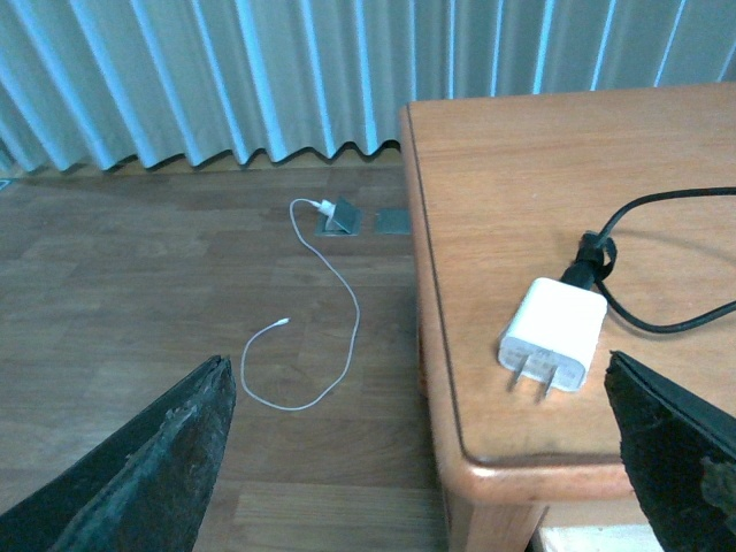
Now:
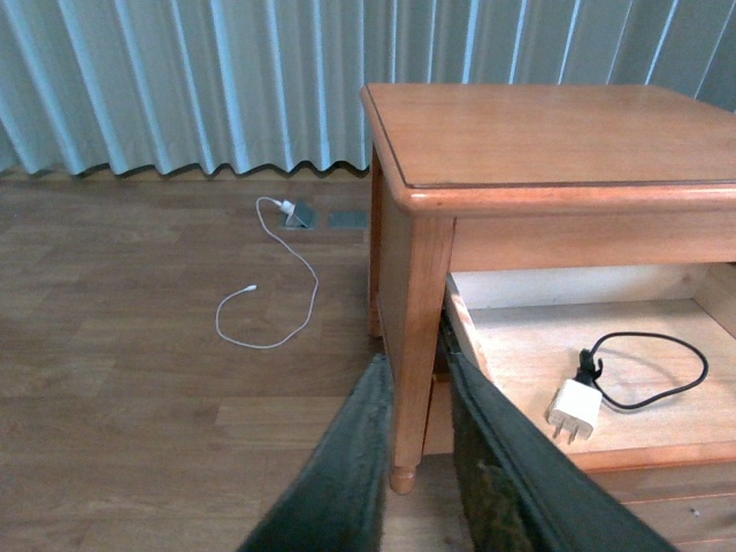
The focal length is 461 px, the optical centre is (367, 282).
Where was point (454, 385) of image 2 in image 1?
on the gripper
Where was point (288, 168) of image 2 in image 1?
[329, 153]
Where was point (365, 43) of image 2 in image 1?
out of view
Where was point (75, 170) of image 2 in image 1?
[104, 165]
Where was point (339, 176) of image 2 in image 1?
[388, 159]
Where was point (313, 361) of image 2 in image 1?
[351, 431]
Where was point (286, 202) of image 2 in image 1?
[326, 202]
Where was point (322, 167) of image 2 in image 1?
[368, 150]
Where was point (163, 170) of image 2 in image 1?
[194, 161]
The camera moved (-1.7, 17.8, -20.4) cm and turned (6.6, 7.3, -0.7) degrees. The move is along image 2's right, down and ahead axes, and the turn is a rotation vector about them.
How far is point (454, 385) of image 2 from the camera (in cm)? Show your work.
In image 1: it moves with the camera, so can't triangulate
Depth ≈ 9.2 cm
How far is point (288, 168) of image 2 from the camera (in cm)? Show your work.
In image 1: (329, 153)
Lens distortion: small
Without the rotation = (329, 153) rotated by (-6.6, -7.3, 0.7) degrees = (272, 206)
Shift in y = 206 − 168 = 38 px
Pixels from centre = 206 − 282 = -76 px
Depth = (focal length × move down − pixels from centre × move ahead) ÷ shift = (461 × 17.8 − (-76) × (-20.4)) ÷ 38 = (8205.8 − 1550.4) ÷ 38 = 6655.4 ÷ 38 = 175.1 cm
